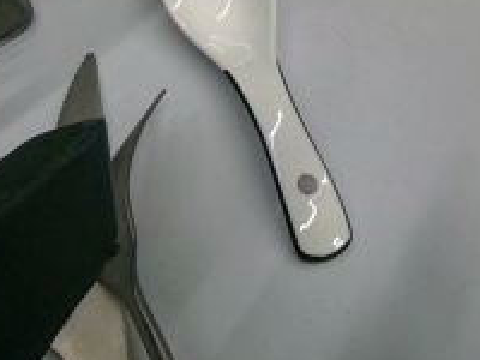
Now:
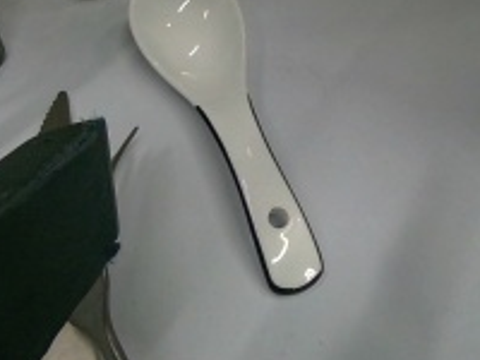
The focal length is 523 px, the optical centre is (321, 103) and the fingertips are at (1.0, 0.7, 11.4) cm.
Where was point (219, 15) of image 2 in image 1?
out of view
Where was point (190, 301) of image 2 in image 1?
[217, 265]
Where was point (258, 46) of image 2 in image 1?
[288, 11]
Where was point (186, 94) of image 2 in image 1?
[214, 58]
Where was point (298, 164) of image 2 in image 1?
[328, 131]
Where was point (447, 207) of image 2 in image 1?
[477, 182]
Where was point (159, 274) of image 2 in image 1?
[186, 237]
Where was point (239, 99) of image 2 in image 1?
[269, 64]
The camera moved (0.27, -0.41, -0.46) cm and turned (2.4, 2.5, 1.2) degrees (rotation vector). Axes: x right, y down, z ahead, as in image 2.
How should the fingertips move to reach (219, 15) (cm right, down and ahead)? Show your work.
Same point in image 1: out of view, so can't triangulate
Depth by eye ≈ 21.4 cm
Right of the camera = (x - centre x) * depth / focal length = (219 - 321) * 21.4 / 523 = -4.2 cm
Down from the camera = (y - centre y) * depth / focal length = (15 - 103) * 21.4 / 523 = -3.6 cm
Offset = (right, down, depth) - fingertips = (-4.2, -3.6, 21.4) - (1.0, 0.7, 11.4) = (-5.2, -4.3, 10.0) cm
Between the fingers? no
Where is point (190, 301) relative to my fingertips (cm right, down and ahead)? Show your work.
Same point in image 1: (217, 265)
Lens distortion: small
Without the rotation = (217, 265) rotated by (-2.4, -2.5, -1.2) degrees = (195, 293)
Shift in y = 293 - 301 = -8 px, too small to triangulate
Depth by eye ≈ 14.7 cm
Right of the camera = (x - centre x) * depth / focal length = (190 - 321) * 14.7 / 523 = -3.7 cm
Down from the camera = (y - centre y) * depth / focal length = (301 - 103) * 14.7 / 523 = 5.6 cm
Offset = (right, down, depth) - fingertips = (-3.7, 5.6, 14.7) - (1.0, 0.7, 11.4) = (-4.7, 4.9, 3.3) cm
Between the fingers? no
